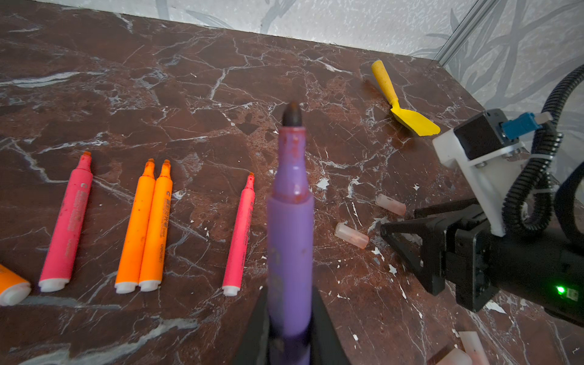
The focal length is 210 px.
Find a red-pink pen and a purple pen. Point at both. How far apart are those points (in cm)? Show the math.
Red-pink pen: at (57, 269), depth: about 15.3 cm
Purple pen: at (295, 288), depth: about 5.9 cm
Gap across the image: about 17.8 cm
Depth gap = 15.3 - 5.9 = 9.4 cm
Straight-line distance = sqrt(gap across the image^2 + depth gap^2) = sqrt(17.8^2 + 9.4^2) = 20.1 cm
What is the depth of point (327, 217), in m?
0.249
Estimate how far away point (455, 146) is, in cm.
17.7
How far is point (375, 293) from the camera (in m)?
0.216
